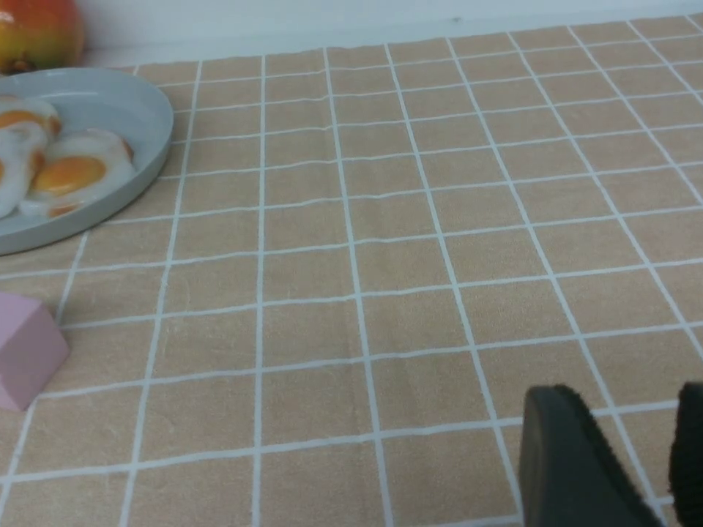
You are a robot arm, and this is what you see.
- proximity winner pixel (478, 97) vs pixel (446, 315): pixel (446, 315)
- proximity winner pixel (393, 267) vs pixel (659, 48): pixel (393, 267)
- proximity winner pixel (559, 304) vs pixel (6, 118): pixel (559, 304)
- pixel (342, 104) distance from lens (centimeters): 45.9
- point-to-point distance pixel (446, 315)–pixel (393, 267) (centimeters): 4.1
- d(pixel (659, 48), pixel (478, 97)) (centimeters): 15.2
